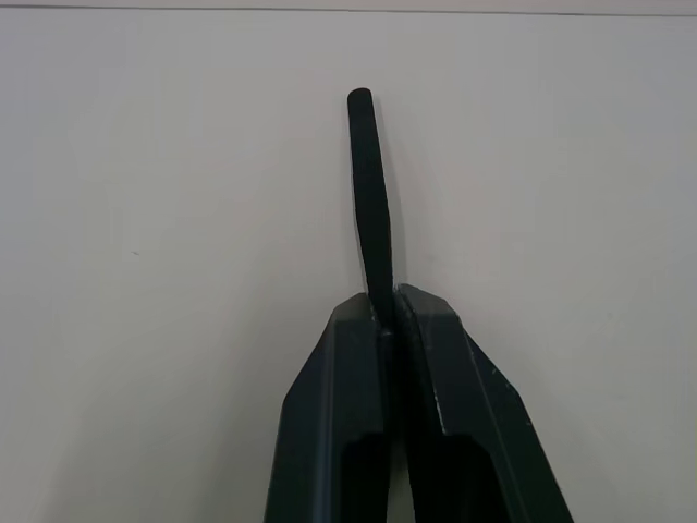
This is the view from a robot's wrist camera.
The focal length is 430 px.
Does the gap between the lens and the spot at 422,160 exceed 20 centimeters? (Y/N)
N.
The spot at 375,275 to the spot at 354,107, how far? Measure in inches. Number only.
2.2
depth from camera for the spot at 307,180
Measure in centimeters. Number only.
11.9
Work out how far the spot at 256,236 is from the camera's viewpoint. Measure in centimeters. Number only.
11.1
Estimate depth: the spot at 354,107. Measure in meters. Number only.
0.126
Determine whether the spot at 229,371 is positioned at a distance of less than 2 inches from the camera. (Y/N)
N.
